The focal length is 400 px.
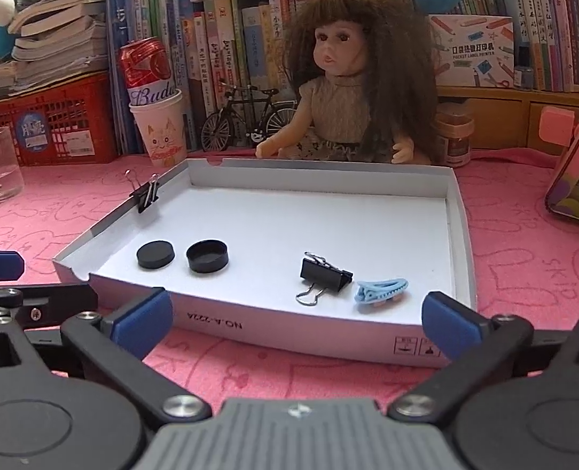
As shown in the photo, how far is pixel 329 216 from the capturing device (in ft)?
1.237

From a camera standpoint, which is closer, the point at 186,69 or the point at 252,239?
the point at 252,239

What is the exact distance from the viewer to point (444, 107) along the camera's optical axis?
17.85 inches

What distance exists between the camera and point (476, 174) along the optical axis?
43.6cm

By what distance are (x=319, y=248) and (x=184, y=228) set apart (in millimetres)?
135

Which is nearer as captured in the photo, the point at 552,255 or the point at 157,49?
the point at 552,255

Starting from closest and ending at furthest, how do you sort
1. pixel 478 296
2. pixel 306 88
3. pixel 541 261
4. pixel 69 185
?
pixel 478 296
pixel 541 261
pixel 306 88
pixel 69 185

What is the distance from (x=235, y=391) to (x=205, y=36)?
1.656 feet

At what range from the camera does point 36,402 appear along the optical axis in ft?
0.173

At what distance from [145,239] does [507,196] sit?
1.229ft

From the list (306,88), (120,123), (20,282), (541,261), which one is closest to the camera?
(541,261)

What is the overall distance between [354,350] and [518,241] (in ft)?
0.646

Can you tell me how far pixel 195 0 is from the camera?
499mm

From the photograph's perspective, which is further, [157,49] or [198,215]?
[157,49]

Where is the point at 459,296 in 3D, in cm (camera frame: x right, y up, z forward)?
(11.3, -4.3, 25.0)

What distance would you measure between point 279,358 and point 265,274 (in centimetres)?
8.7

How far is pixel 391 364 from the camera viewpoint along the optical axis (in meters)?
0.220

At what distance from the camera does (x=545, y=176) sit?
1.361 ft

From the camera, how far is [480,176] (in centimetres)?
43.1

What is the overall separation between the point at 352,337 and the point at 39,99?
0.666m

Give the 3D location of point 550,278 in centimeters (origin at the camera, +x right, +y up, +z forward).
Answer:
(20.2, -3.9, 26.1)

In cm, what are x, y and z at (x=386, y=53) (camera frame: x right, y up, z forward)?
(10.1, 18.8, 37.6)

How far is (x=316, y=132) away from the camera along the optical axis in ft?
1.568
